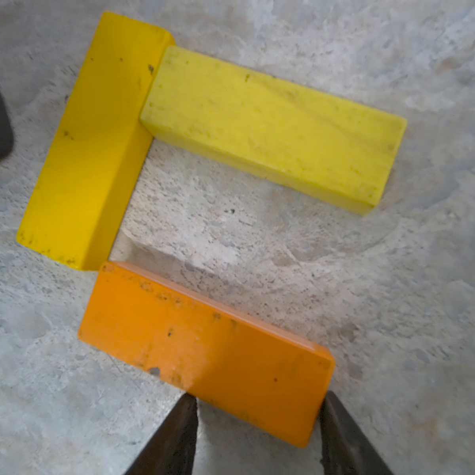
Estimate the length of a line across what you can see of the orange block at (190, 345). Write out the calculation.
Actual size ≈ 8.1 cm
Endpoints: (89, 302), (322, 402)
Size in pixels = √((322 − 89)² + (402 − 302)²) = 254 px
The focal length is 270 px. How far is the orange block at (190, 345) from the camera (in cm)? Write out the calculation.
Distance = focal length × actual size / size in pixels = 270 × 8.1 / 254 = 8.6 cm
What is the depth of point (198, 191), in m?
0.110
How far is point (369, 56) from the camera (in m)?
0.109
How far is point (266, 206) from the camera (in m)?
0.107
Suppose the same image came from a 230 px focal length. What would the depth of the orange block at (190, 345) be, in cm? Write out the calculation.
Distance = focal length × actual size / size in pixels = 230 × 8.1 / 254 = 7.3 cm
